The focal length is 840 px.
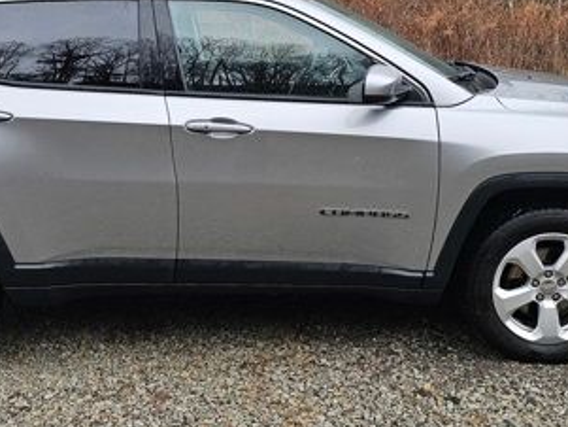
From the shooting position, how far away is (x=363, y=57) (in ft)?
12.1

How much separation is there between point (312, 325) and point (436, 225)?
3.03 feet

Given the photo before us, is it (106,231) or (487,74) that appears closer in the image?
(106,231)

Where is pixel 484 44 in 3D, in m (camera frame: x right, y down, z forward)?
(2.87, -2.43, 11.98)

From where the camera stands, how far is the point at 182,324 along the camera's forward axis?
4293 mm

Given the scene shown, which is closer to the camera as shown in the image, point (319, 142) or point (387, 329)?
point (319, 142)

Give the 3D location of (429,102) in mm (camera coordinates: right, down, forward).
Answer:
(632, -482, 3652)

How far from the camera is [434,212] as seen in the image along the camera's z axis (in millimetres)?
3687

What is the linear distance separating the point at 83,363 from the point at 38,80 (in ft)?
4.26

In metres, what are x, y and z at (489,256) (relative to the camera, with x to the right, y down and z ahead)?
(0.90, 0.18, 3.76)

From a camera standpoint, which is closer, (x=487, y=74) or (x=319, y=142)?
(x=319, y=142)

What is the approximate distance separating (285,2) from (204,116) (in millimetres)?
648

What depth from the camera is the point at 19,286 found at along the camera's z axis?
3721 millimetres

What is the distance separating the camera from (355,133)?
359cm

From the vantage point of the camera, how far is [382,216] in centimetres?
369

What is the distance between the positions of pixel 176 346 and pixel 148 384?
0.37 m

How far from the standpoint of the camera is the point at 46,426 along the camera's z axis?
340cm

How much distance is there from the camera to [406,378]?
3754mm

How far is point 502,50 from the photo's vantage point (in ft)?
39.0

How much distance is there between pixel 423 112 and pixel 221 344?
1459mm

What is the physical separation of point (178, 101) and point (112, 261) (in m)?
0.77
